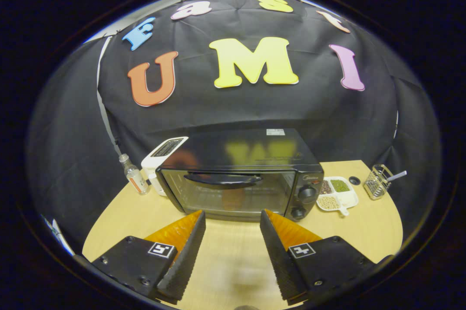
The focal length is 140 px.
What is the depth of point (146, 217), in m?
0.353
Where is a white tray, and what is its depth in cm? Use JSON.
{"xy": [346, 197], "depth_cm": 31.2}
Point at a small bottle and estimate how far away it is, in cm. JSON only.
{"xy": [132, 171], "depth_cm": 39.7}
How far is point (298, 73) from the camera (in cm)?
43.9
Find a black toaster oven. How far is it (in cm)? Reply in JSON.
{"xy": [236, 172], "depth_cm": 22.8}
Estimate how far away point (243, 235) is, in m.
0.295
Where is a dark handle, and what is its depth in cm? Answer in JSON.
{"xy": [213, 181], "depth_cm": 22.5}
